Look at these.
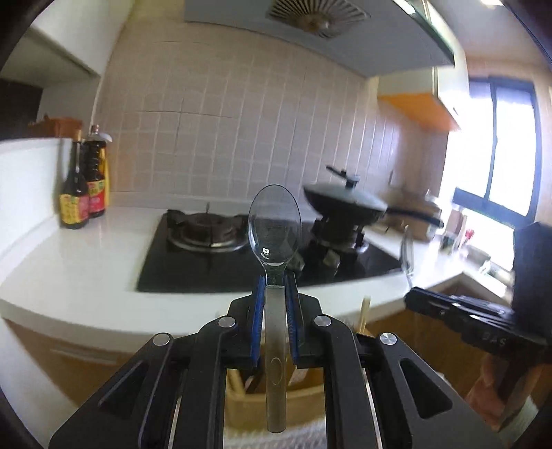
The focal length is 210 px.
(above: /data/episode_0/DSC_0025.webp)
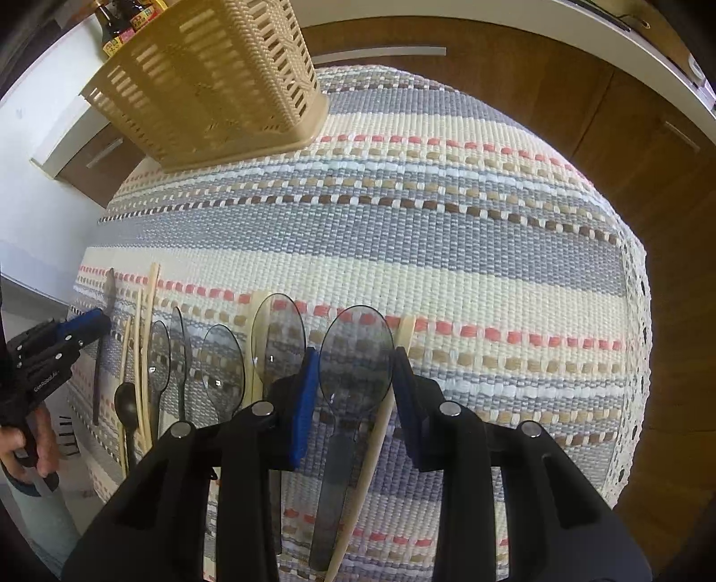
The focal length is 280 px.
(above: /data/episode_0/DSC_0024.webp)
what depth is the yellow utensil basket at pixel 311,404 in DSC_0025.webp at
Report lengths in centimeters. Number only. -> 17.9
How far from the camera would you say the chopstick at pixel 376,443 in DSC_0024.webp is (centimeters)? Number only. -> 12.5
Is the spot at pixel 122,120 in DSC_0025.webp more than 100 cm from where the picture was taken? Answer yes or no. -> No
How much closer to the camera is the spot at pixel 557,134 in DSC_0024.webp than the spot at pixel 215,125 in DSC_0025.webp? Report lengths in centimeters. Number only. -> 41.9
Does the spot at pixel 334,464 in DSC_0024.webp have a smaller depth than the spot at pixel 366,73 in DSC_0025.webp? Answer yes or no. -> Yes
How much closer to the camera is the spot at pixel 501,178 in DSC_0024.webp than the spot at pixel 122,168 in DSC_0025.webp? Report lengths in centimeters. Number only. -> 45.8
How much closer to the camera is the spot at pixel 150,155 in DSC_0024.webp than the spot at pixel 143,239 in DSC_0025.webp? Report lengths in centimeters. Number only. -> 25.8
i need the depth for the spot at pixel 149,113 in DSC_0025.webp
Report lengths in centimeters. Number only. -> 57.7
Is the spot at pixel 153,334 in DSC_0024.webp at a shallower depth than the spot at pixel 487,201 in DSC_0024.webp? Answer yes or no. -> No
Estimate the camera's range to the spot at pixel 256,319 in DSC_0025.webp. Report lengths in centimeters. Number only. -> 7.8
